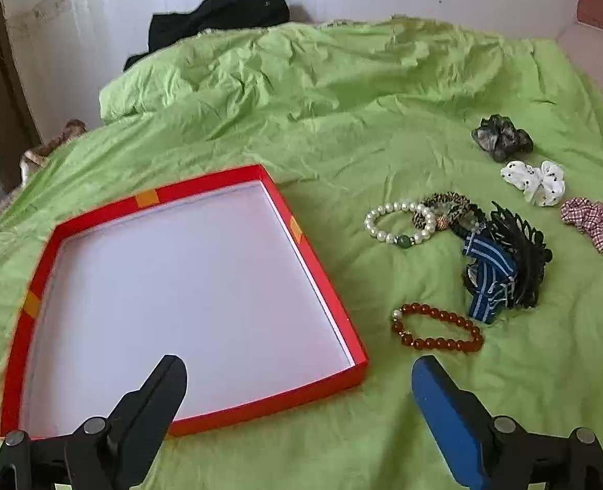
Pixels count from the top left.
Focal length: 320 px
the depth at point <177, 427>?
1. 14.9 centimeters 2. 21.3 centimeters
1
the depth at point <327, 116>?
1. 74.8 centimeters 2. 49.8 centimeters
2
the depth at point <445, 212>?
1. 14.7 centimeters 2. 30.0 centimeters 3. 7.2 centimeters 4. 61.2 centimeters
2
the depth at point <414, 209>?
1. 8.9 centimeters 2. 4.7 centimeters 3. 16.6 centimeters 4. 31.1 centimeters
4
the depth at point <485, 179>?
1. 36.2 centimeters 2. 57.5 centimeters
1
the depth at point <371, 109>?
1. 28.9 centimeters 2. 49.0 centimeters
2
